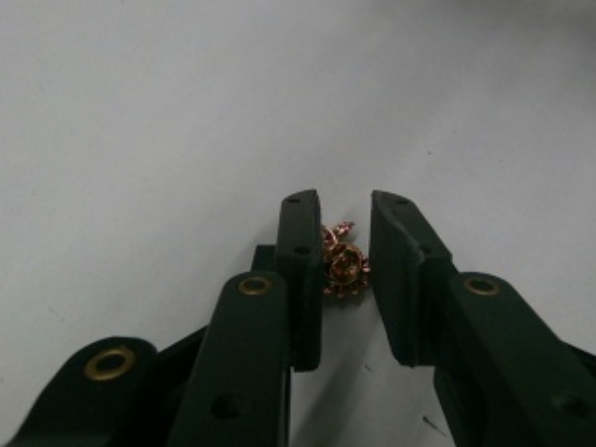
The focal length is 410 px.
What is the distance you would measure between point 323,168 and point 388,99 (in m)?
0.04

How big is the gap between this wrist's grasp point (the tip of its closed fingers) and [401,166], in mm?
33

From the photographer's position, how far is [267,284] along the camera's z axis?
0.07 m

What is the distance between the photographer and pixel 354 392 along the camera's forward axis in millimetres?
107

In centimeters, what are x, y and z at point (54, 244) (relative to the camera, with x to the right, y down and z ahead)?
(-6.6, 0.6, 11.3)

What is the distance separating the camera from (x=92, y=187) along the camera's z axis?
122mm

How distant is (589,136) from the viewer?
0.456 feet

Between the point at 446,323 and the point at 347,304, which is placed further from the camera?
the point at 347,304

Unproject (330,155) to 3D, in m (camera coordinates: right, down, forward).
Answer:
(0.011, -0.022, 0.131)

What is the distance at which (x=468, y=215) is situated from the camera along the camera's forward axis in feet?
0.40

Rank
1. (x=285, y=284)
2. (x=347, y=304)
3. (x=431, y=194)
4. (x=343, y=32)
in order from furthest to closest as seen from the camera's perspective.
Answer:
1. (x=343, y=32)
2. (x=431, y=194)
3. (x=347, y=304)
4. (x=285, y=284)

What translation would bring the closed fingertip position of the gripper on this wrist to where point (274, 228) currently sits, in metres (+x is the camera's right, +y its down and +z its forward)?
(-0.022, -0.001, 0.006)

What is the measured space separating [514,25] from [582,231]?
10.2 centimetres

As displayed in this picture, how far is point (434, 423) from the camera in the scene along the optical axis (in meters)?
0.10

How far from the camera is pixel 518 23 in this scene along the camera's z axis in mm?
171

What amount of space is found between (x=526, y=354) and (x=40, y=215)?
12.4cm

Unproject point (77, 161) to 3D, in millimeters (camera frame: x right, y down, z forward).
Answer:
(-68, -19, 127)

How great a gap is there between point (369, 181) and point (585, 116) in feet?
0.30

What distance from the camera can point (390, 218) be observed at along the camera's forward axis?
0.09 metres

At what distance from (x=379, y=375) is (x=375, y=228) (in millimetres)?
41

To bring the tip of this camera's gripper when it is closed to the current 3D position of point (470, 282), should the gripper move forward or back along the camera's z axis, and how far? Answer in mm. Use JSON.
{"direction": "back", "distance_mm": 38}

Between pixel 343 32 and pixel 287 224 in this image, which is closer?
pixel 287 224

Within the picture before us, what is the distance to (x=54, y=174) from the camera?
124mm

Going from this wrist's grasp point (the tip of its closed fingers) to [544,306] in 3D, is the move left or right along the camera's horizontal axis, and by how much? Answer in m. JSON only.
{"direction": "right", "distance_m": 0.053}

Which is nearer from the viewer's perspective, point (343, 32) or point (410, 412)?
point (410, 412)

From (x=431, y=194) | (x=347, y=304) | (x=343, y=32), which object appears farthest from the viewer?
(x=343, y=32)

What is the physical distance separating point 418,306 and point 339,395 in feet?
0.13
